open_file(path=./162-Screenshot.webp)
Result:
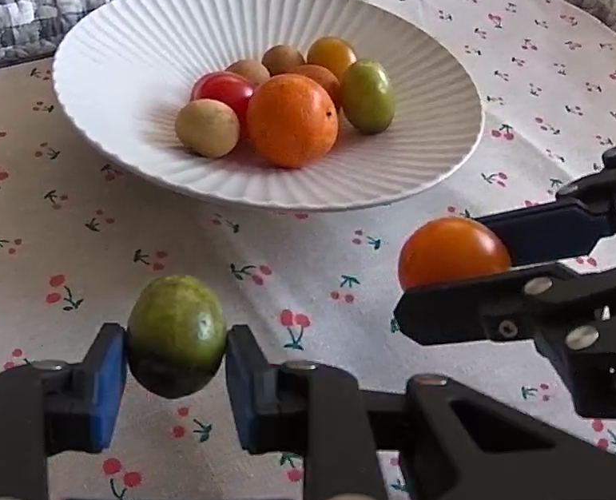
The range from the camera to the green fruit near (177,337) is 141 mm.
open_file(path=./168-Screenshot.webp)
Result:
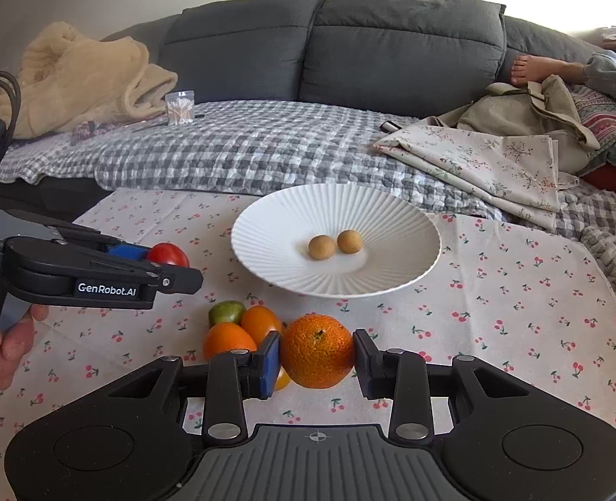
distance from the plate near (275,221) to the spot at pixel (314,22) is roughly 862 mm
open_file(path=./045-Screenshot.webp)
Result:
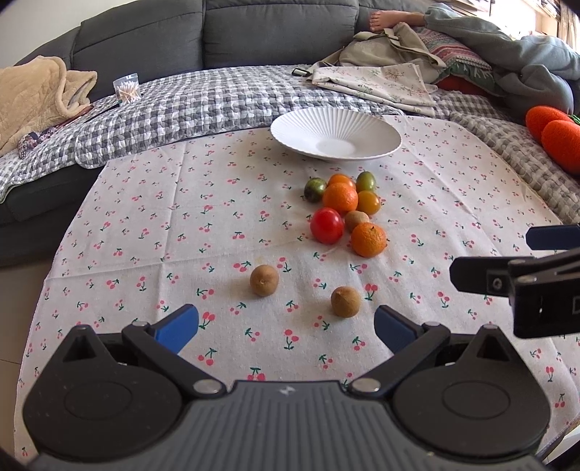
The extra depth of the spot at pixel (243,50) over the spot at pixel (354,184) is 447 mm.
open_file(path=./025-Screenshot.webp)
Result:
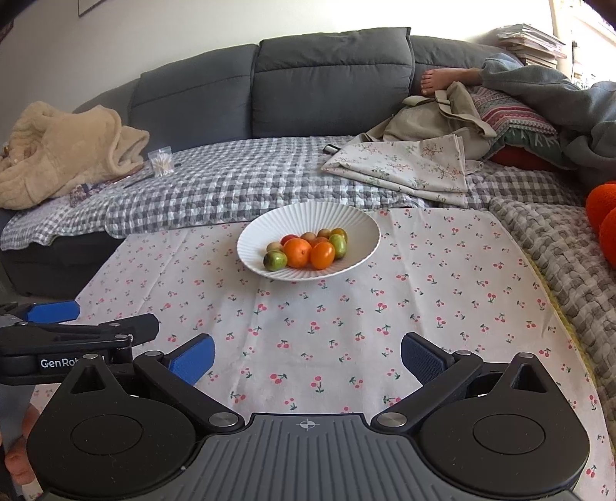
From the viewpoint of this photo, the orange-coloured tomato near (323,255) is 382 mm away.
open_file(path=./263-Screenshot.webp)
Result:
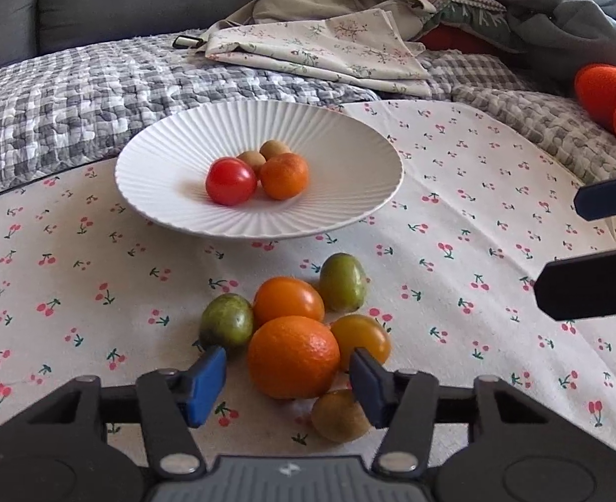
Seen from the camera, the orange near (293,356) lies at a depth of 150 mm.
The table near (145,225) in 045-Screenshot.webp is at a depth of 320 mm.
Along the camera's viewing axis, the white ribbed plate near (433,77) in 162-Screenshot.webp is 313 mm out.
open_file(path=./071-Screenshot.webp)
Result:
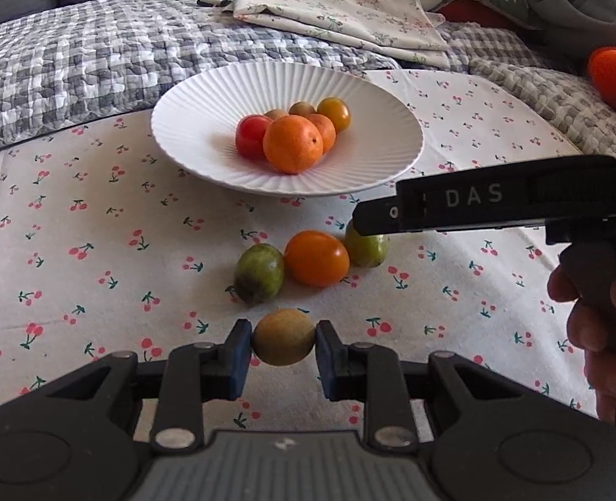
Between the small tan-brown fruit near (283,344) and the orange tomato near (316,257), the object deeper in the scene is the orange tomato.
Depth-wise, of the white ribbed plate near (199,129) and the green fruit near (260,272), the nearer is the green fruit.
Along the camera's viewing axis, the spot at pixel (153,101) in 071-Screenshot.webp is 329 mm out.
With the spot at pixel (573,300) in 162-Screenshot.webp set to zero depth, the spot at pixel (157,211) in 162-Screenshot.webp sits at 125 mm.
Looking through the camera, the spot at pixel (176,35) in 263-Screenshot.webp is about 650 mm away.
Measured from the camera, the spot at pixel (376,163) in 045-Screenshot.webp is 405 mm away.
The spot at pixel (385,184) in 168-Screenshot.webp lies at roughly 432 mm from the camera.
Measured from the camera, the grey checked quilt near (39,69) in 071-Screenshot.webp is 283 mm away.
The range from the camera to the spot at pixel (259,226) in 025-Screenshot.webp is 474 mm.
